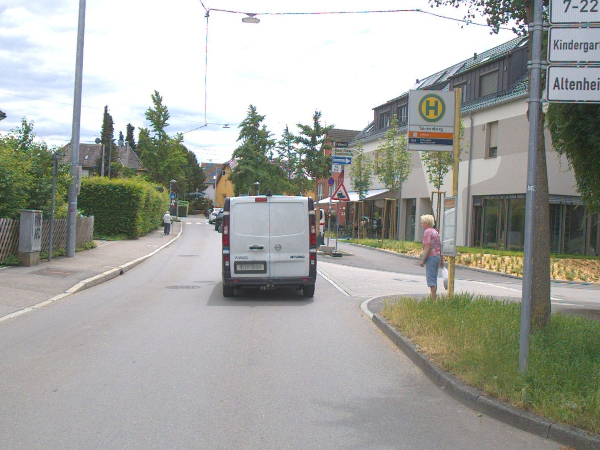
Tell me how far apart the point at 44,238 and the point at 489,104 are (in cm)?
2402

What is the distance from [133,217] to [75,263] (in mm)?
13637

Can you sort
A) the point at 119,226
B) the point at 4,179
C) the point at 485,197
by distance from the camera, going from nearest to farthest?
1. the point at 4,179
2. the point at 119,226
3. the point at 485,197

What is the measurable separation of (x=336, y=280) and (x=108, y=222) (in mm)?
17902

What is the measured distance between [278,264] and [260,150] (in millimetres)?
65869

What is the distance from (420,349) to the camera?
748 cm

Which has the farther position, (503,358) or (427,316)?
(427,316)

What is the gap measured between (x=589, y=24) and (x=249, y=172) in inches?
2429

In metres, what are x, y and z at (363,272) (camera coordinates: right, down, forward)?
(2.02, 1.44, 21.50)

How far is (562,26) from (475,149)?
30.5m

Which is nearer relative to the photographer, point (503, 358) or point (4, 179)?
point (503, 358)

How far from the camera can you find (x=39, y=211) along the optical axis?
18228 mm

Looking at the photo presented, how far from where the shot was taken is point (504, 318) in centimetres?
810

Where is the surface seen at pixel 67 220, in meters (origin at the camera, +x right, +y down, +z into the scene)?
(-7.23, -0.13, 20.73)

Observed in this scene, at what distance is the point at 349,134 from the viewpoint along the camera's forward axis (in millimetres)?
70691

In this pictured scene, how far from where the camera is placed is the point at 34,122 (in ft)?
61.7

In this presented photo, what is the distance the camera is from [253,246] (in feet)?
40.8

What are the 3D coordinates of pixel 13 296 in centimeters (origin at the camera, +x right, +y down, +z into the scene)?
(-535, 127, 1246)

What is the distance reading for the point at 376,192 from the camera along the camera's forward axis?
48.0 meters

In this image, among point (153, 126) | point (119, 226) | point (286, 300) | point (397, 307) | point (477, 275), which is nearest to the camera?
point (397, 307)

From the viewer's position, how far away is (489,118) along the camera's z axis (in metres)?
34.5

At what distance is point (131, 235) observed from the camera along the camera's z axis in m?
32.8

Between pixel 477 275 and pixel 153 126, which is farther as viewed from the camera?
pixel 153 126
